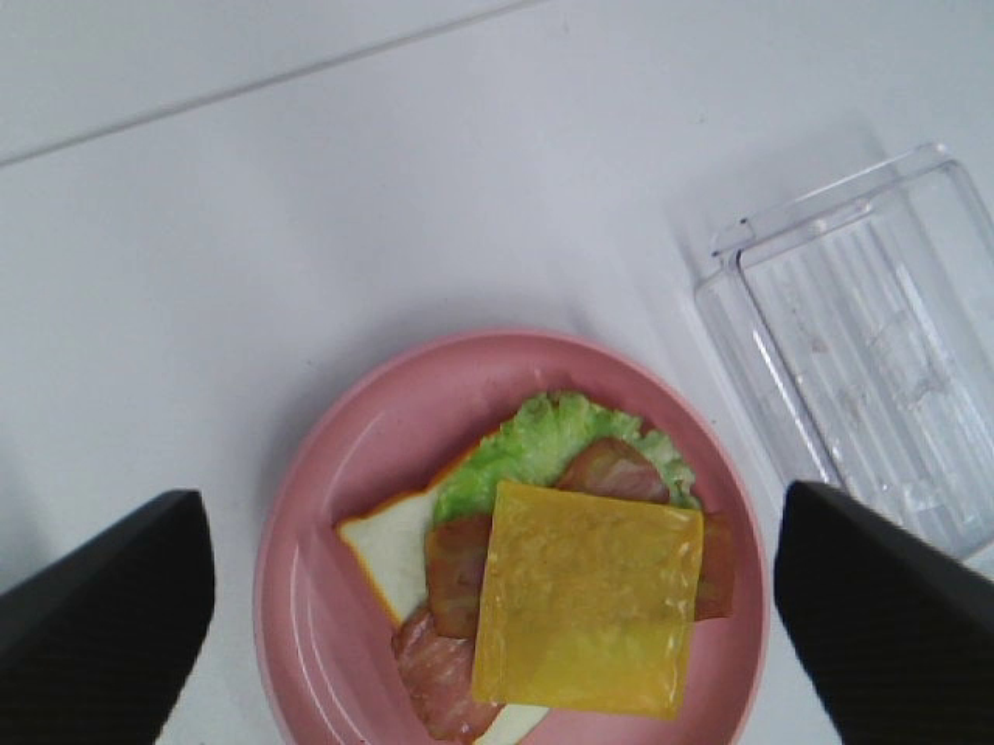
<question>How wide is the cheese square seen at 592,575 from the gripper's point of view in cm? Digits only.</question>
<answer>8.6</answer>
